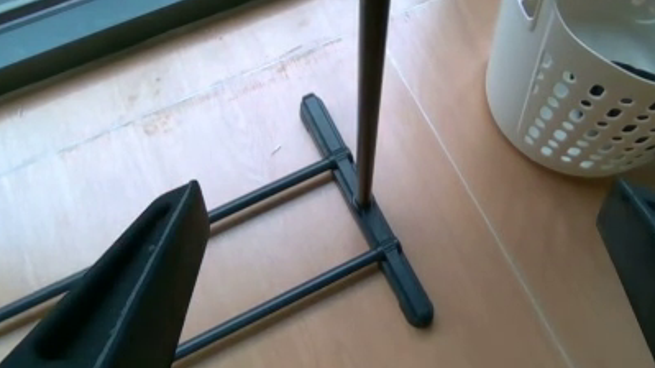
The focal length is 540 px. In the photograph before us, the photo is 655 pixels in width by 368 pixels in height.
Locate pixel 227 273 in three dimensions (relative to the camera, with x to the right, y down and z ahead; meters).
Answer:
(-0.146, 0.132, 0.789)

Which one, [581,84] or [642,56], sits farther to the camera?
[642,56]

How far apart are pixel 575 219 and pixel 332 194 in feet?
1.25

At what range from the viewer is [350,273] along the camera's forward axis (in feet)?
2.54

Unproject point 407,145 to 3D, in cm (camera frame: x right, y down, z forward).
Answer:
(13.3, -6.3, 87.8)

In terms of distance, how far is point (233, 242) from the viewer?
2.653 feet

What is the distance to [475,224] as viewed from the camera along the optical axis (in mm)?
812

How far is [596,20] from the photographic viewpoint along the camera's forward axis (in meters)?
0.87

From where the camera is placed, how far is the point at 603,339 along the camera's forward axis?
0.74m

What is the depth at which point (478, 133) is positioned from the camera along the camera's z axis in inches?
34.51

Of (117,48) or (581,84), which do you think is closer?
(581,84)

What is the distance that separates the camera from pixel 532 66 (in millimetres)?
681

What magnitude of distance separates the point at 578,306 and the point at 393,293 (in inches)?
10.95

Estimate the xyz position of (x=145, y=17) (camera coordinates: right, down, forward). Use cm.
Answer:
(-29.3, -26.8, 90.6)

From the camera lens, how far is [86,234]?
0.80 meters

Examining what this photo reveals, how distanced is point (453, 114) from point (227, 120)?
37.2 cm

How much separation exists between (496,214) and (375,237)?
0.641ft

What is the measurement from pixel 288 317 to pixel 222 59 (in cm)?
44.4

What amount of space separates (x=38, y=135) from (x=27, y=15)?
193 mm

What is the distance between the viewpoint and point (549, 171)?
840mm
